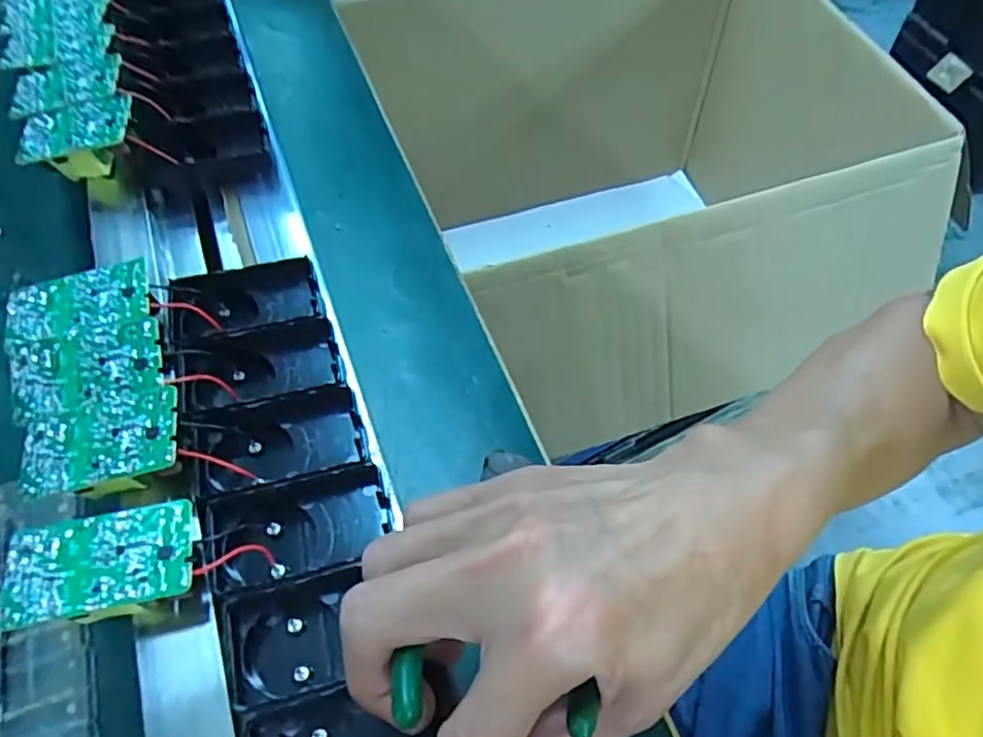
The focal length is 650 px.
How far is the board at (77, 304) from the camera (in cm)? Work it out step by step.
Edges: (6, 320), (149, 287)
Physical size ≈ 6.8 cm
Apparent size = √((149 - 6)² + (320 - 287)²) = 147 px
Distance = focal length × physical size / apparent size = 650 × 6.8 / 147 = 30.1 cm
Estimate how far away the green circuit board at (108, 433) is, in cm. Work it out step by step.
Edges: (23, 447), (176, 432)
Physical size ≈ 6.2 cm
Apparent size = √((176 - 23)² + (447 - 432)²) = 154 px
Distance = focal length × physical size / apparent size = 650 × 6.2 / 154 = 26.2 cm
